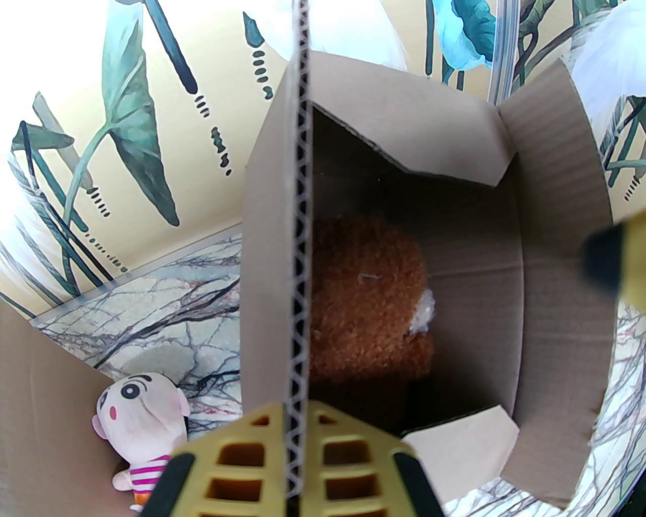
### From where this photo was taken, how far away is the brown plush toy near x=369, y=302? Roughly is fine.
About 20 centimetres.

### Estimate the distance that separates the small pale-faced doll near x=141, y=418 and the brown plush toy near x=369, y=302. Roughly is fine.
About 24 centimetres.

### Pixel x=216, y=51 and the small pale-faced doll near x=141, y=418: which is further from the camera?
The more distant is pixel x=216, y=51.

